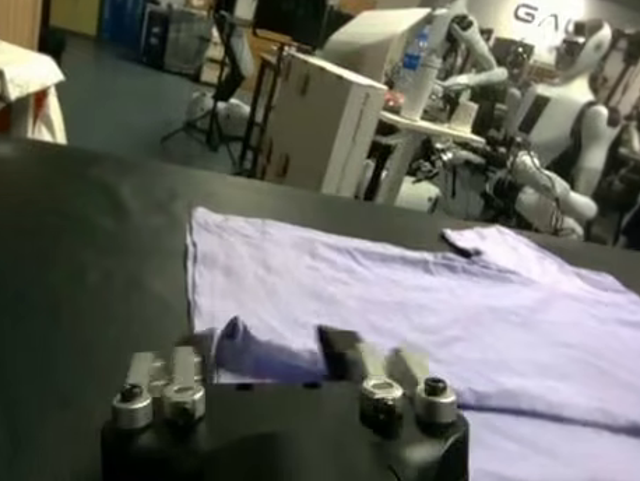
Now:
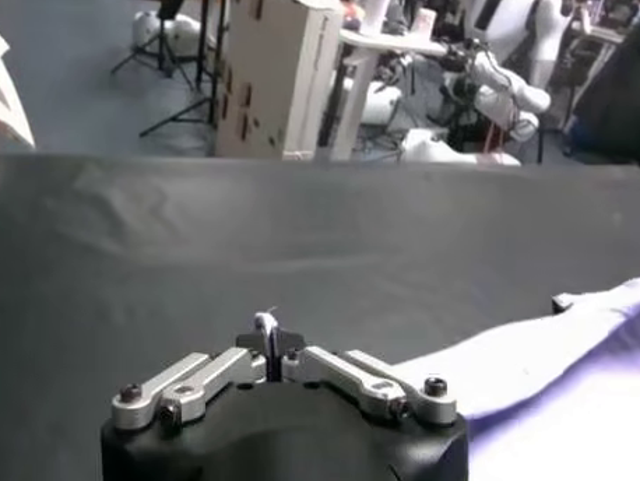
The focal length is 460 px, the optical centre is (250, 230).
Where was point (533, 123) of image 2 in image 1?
[577, 232]
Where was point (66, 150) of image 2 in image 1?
hidden
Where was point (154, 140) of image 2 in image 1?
hidden
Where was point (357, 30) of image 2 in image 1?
[397, 113]
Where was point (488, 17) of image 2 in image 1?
[532, 122]
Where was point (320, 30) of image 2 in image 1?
[361, 104]
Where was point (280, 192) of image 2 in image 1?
[298, 214]
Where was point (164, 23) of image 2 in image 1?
[217, 102]
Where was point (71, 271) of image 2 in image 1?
[59, 237]
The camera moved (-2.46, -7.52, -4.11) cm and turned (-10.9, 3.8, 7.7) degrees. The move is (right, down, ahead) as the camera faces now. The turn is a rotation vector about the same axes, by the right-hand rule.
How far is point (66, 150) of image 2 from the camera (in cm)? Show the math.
Match in image 1: hidden, so can't triangulate
Depth ~ 214.4 cm
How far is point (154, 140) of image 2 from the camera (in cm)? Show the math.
Match in image 1: hidden, so can't triangulate
Depth ~ 238.7 cm
